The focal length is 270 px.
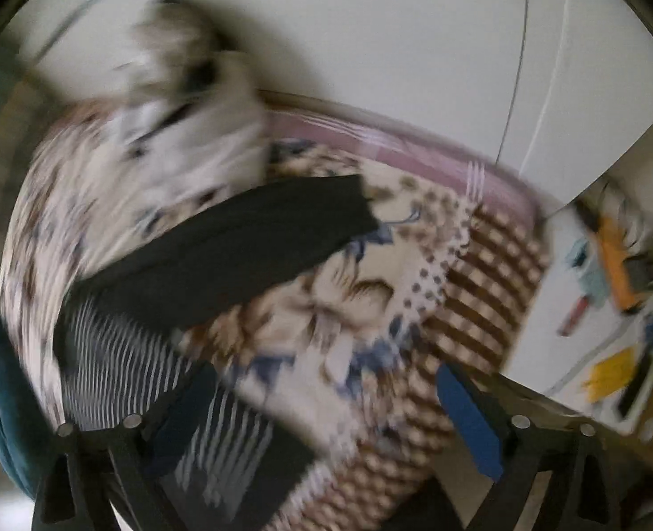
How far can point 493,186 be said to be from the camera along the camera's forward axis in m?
0.26

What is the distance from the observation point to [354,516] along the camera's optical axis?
9.66 inches

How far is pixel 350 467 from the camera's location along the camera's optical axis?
0.26 metres

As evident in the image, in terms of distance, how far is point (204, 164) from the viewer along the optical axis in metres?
0.27

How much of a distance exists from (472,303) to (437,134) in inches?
7.29

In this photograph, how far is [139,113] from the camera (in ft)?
0.67

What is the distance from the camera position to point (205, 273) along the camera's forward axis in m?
0.30

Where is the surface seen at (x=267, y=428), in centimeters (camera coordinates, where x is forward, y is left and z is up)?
(27.8, 7.1, -19.3)

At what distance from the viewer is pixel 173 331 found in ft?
1.01

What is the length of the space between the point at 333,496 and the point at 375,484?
0.192 ft

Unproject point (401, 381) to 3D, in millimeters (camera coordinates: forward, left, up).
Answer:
(261, -79, -120)

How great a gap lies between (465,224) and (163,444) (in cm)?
30.6

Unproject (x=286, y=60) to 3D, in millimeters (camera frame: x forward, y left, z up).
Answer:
(230, 42, 220)

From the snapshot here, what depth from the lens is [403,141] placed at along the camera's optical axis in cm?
28.8

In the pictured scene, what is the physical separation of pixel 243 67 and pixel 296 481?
1.701ft

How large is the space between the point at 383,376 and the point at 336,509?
20.8 cm

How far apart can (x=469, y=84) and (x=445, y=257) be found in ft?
0.57

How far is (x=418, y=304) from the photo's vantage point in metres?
0.26
